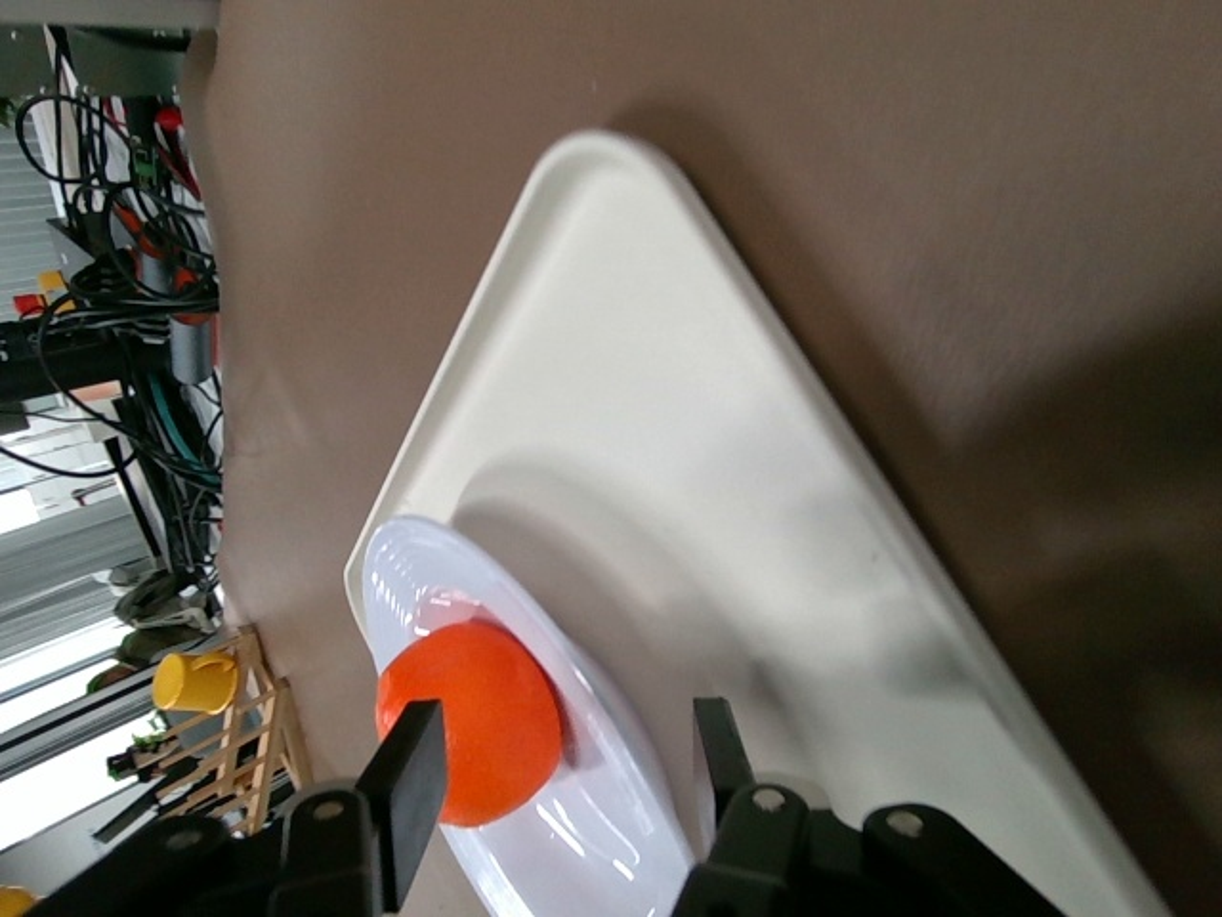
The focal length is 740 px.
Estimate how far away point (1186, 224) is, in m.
0.102
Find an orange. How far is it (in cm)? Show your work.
Position in the image: (480, 734)
Edges: (417, 640), (530, 798)
Span in the image = sqrt((530 - 417)^2 + (798 - 640)^2) = 194 px
True span: about 6.8 cm
Depth = focal length * true span / span in the image = 740 * 6.8 / 194 = 25.9 cm
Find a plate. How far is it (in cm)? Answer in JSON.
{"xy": [430, 583], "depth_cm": 28.1}
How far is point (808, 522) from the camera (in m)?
0.164
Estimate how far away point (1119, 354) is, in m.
0.113
